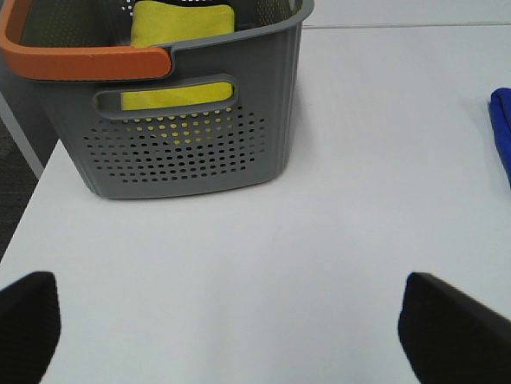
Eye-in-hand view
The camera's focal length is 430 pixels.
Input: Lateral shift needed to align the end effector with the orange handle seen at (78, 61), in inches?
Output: 4.1 inches left
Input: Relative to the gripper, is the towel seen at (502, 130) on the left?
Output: nope
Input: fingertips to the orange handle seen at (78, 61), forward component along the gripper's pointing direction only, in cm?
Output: 20.8 centimeters
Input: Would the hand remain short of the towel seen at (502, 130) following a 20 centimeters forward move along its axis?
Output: yep
